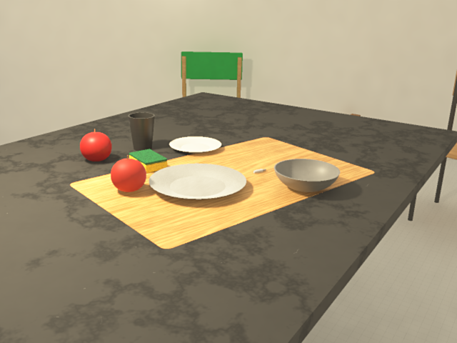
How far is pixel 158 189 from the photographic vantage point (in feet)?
3.61

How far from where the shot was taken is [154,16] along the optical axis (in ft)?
11.83

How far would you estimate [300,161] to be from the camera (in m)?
1.23

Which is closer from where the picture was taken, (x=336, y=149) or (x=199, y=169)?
(x=199, y=169)

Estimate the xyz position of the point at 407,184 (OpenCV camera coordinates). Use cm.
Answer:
(42.9, 3.2, 120.1)

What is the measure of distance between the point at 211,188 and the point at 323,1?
9.338 ft

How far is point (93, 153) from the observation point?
1270 mm

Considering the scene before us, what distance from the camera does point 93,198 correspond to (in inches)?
42.69

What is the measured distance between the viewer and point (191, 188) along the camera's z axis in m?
1.14

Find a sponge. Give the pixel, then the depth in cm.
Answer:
[150, 160], 124.0 cm

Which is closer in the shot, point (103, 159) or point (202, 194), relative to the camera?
point (202, 194)

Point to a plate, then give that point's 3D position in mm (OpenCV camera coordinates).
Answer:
(195, 144), at (-96, -78, 1453)

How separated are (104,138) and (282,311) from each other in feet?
2.45

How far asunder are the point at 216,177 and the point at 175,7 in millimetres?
2687

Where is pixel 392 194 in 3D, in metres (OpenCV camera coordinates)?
(0.373, 0.053, 1.140)

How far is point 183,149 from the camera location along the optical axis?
138.6 cm

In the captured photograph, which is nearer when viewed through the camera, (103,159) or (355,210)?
(355,210)

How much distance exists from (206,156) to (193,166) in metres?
0.13

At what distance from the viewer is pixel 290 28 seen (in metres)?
3.65
